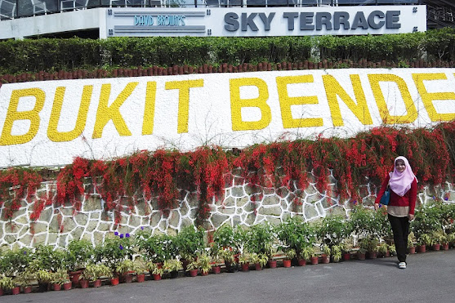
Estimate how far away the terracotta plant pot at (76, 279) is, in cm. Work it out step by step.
Opposite edges: (75, 270), (75, 286)
Actual span ≈ 26.0 cm
Span in pixels = 286 - 270 = 16 px
Focal length ≈ 470 px
Depth = focal length · actual span / span in pixels = 470 · 26.0 / 16 = 763.8 cm
